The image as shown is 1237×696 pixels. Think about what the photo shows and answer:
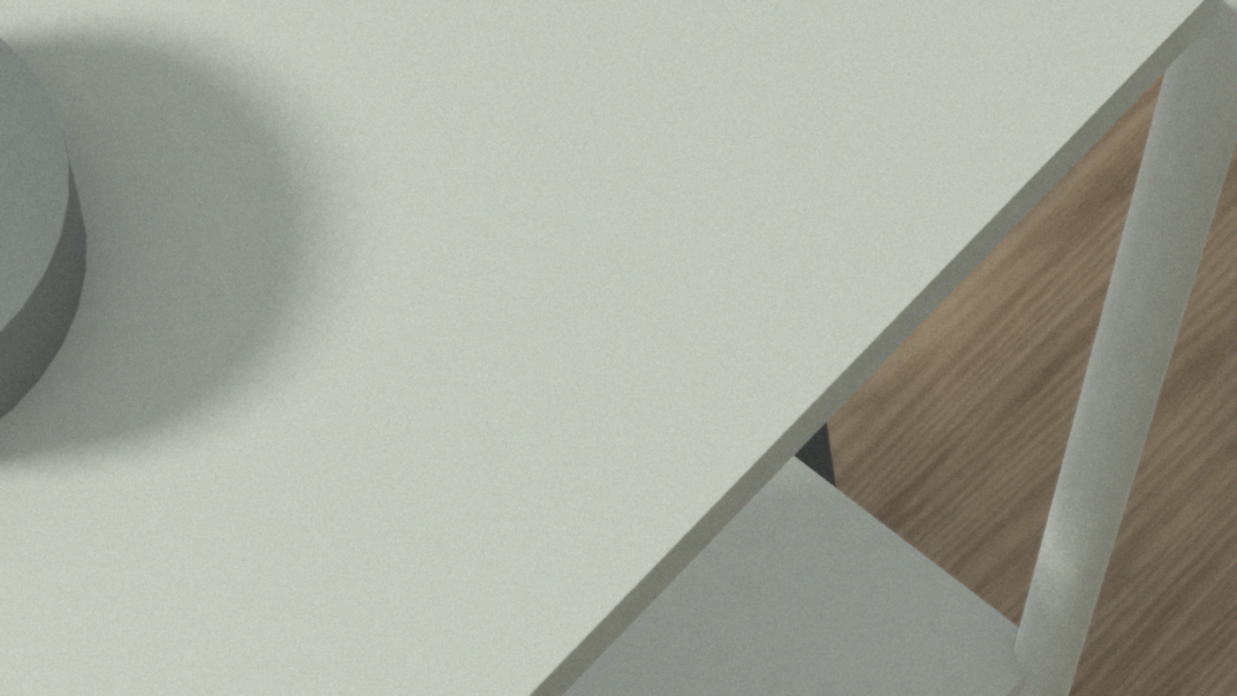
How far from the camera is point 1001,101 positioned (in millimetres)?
498

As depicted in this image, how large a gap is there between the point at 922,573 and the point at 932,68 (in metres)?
0.248

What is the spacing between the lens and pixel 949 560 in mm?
1289

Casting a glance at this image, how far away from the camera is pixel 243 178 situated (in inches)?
19.28

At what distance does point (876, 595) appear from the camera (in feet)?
2.390

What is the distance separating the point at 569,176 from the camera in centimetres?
49.1

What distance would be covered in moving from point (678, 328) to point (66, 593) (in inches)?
3.59

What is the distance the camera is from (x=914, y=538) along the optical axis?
1.293 meters

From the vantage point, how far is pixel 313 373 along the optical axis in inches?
18.67

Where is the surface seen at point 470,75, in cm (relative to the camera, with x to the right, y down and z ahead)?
(-2.1, -3.9, 49.9)

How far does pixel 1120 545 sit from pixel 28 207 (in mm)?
875

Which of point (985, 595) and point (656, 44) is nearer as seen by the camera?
point (656, 44)

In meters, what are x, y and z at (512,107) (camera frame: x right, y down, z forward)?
(-0.015, -0.035, 0.496)

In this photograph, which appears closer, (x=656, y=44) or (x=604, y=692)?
(x=656, y=44)

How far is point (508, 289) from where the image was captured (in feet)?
1.579

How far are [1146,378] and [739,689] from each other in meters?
0.145

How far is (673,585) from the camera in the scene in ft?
2.393

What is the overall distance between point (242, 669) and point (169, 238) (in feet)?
0.222

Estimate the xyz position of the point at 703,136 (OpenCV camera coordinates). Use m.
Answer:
(0.012, -0.030, 0.494)

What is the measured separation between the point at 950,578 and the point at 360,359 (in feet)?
0.920

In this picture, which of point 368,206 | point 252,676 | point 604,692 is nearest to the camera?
point 252,676

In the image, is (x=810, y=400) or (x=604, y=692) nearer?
(x=810, y=400)

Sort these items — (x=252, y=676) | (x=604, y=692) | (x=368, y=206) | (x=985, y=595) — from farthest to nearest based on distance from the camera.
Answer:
(x=985, y=595)
(x=604, y=692)
(x=368, y=206)
(x=252, y=676)
